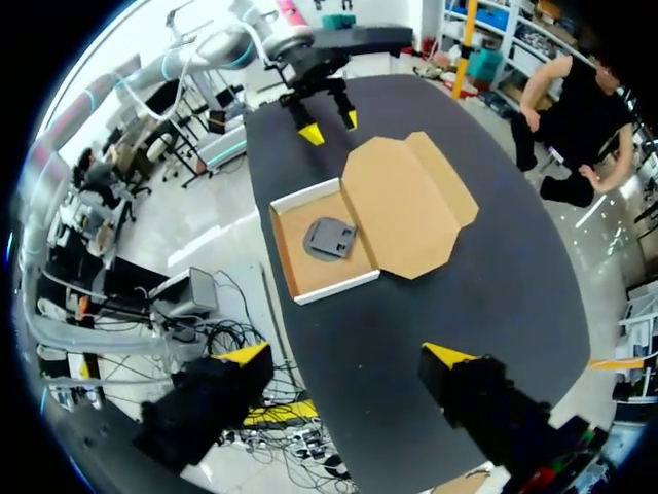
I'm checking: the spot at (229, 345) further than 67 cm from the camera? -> Yes.
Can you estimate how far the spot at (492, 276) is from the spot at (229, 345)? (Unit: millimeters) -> It's about 1167 mm.
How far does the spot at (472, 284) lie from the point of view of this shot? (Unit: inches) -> I'd say 13.7 in.
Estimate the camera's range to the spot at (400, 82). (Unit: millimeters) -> It's about 565 mm away.
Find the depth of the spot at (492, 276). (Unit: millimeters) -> Roughly 348 mm.
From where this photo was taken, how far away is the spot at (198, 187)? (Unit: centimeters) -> About 152.8 cm from the camera.
